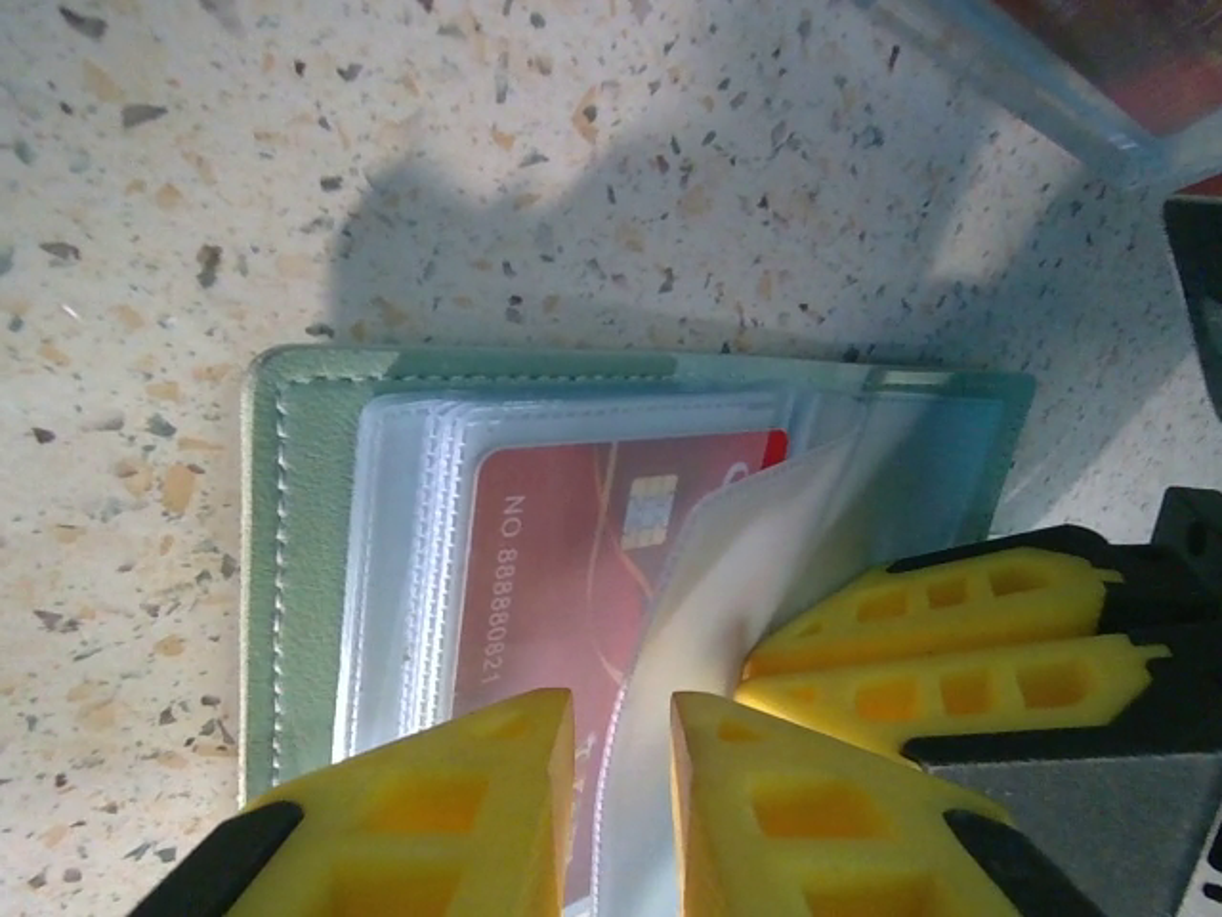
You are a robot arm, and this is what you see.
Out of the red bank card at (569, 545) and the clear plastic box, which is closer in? the red bank card
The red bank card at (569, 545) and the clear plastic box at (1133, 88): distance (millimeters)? 142 mm
